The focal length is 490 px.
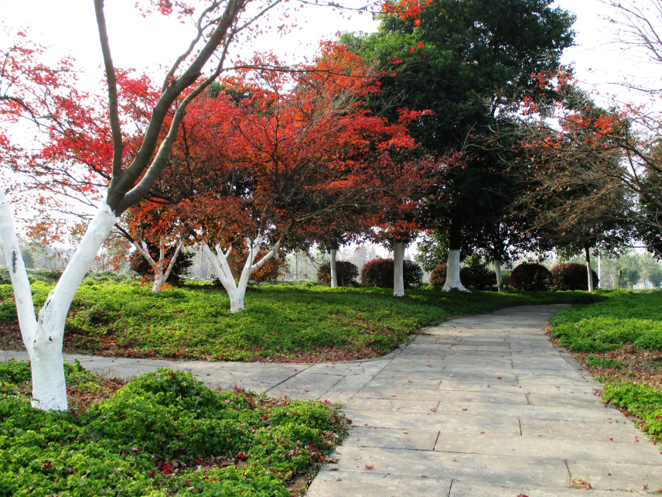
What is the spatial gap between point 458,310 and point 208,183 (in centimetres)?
899

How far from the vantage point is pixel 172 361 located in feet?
25.3

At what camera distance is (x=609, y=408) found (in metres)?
5.16

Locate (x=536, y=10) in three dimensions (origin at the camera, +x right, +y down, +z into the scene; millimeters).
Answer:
(7583, -8798, 18056)

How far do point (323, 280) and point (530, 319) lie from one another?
12.8 meters

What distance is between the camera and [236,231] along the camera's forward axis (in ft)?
32.7

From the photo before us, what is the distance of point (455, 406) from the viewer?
518cm

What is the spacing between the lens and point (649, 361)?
730 centimetres

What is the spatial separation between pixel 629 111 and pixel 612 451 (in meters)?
6.18

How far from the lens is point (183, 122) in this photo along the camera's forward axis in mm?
8623

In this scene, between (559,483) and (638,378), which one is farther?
(638,378)

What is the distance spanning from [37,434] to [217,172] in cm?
773

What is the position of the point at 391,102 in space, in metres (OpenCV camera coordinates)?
(1.79, -4.32, 14.38)

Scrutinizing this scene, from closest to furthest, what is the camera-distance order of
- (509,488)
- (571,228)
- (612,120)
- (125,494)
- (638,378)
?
(125,494), (509,488), (638,378), (612,120), (571,228)

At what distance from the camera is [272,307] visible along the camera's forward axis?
39.1ft

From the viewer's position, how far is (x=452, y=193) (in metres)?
16.5

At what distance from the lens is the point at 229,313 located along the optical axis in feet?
35.2

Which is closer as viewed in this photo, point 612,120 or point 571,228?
point 612,120

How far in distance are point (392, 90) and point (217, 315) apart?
8933 millimetres

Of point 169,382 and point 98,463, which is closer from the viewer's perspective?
point 98,463

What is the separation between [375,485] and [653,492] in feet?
5.92

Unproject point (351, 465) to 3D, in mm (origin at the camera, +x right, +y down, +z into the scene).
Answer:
(152, 1633, 3674)

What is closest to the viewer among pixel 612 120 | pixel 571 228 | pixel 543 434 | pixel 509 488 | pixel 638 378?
pixel 509 488
